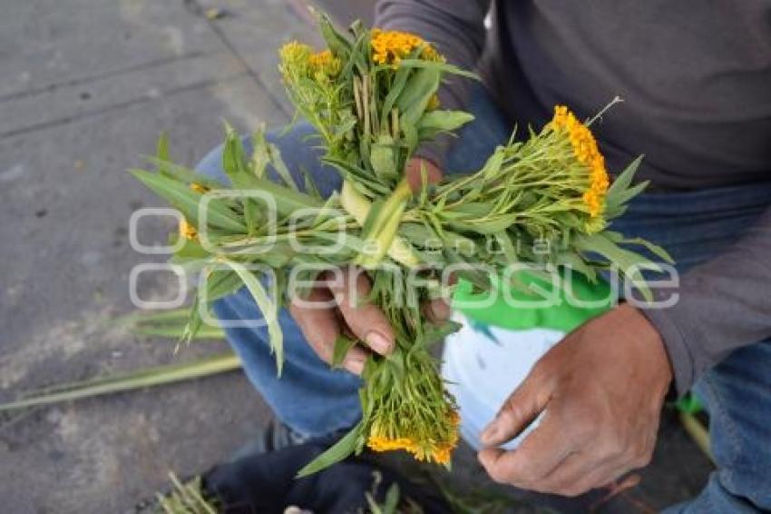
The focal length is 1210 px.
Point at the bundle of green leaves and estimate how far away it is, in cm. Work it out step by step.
Position in the image: (394, 219)
Opposite edges: (132, 172), (666, 255)
Size in pixels = √((666 - 132)² + (255 - 172)²) = 540 px
True size ≈ 34.0 cm
Depth = focal length · true size / size in pixels = 1210 · 34.0 / 540 = 76.2 cm
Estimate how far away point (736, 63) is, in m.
0.886
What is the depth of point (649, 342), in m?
0.839
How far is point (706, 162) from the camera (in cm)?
95.1
